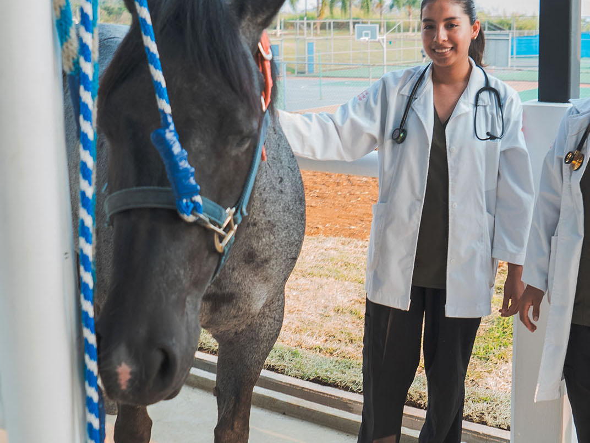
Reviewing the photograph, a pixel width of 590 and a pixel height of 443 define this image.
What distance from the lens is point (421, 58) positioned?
2822cm

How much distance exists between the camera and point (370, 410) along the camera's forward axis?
93.3 inches

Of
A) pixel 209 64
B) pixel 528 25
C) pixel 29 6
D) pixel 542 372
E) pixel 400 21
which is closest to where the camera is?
pixel 29 6

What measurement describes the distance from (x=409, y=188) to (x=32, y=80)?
63.2 inches

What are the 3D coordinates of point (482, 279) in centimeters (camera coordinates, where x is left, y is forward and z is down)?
(-54, 208, 17)

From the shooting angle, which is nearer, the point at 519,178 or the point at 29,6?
the point at 29,6

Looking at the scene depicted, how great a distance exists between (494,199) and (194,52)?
1.15m

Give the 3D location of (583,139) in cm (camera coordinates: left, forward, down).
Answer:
(-77, 189, -22)

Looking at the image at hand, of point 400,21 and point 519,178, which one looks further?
point 400,21

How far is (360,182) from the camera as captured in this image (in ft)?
42.8

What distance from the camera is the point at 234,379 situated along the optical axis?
6.83ft

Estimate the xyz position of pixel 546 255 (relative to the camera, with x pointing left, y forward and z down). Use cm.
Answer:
(-70, 198, 9)

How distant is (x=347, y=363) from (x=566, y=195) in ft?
6.72

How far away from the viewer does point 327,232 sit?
8927 millimetres

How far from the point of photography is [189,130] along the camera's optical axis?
4.03ft

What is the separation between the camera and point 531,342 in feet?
7.41

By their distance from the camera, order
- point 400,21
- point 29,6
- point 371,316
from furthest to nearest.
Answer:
1. point 400,21
2. point 371,316
3. point 29,6

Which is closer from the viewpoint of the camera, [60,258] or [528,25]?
[60,258]

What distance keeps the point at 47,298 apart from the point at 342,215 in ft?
31.9

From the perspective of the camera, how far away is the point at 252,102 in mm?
1314

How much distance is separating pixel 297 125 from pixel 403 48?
30252mm

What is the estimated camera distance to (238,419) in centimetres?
210

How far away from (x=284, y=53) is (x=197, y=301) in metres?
28.9
